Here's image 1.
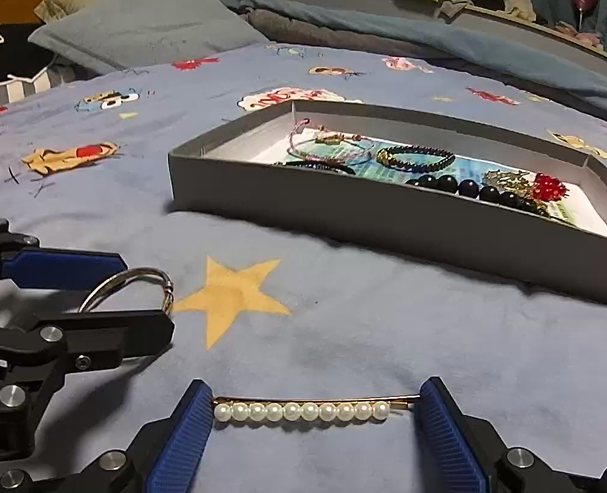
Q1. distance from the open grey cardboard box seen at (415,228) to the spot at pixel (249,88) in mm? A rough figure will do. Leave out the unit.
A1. 455

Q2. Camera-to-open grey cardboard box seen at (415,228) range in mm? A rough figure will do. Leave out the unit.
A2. 165

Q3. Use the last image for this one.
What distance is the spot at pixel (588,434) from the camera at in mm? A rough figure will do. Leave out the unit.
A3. 87

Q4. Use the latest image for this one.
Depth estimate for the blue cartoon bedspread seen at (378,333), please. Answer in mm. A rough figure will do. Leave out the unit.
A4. 133

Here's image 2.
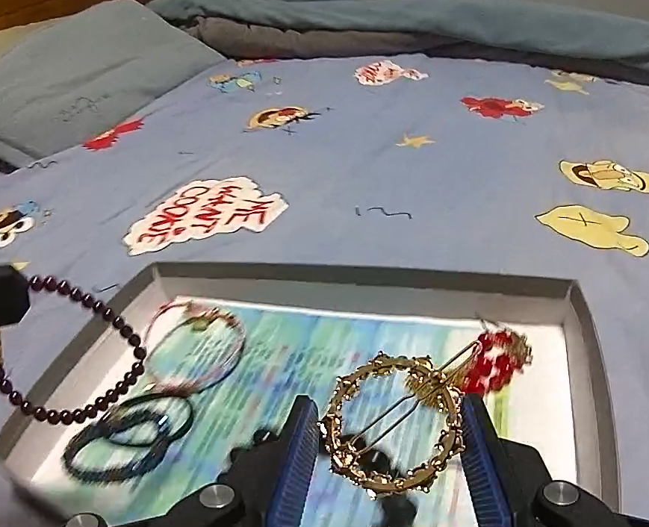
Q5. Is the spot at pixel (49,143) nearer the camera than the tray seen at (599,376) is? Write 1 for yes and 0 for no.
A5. 0

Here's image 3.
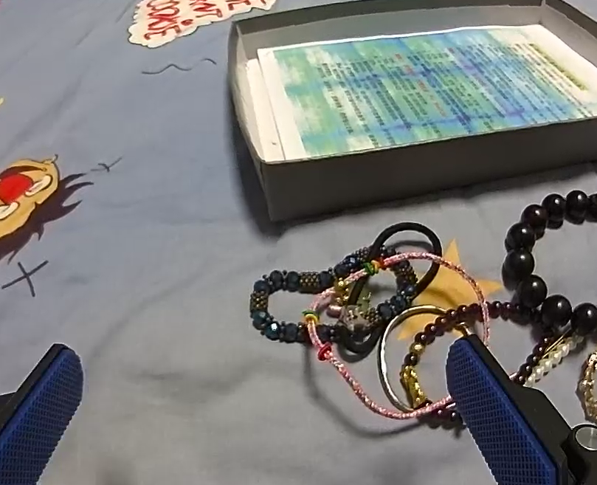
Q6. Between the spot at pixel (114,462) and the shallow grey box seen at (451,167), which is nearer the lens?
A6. spot at pixel (114,462)

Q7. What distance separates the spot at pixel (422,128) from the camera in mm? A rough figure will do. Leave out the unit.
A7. 261

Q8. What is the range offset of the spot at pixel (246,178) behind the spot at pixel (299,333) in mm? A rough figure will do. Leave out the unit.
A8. 63

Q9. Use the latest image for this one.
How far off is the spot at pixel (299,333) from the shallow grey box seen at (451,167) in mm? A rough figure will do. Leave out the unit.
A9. 107

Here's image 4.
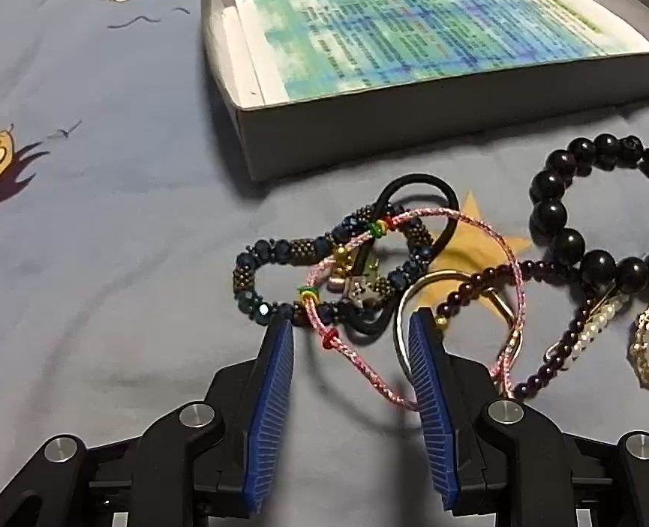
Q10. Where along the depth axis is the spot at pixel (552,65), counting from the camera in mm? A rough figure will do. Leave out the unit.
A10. 167

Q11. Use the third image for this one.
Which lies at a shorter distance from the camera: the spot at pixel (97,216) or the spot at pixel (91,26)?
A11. spot at pixel (97,216)

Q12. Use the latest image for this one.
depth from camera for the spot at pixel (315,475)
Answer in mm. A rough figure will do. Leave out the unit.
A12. 132

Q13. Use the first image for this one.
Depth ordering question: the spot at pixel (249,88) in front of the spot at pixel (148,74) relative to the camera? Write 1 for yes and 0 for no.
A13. 1

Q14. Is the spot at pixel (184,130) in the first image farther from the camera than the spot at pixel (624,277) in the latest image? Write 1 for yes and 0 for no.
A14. 1

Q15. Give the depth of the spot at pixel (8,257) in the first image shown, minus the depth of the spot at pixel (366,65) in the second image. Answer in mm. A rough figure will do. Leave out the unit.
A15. -818

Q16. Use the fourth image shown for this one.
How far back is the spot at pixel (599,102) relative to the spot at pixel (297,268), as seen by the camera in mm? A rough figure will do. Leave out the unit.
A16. 32

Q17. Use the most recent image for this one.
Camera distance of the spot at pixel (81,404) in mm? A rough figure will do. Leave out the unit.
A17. 132

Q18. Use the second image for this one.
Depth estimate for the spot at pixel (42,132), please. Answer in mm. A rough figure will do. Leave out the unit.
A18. 710

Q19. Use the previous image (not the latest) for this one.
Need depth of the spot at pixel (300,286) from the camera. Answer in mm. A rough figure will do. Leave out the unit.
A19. 196

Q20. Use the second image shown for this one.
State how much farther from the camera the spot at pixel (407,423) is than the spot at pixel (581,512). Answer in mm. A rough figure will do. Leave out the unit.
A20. 152

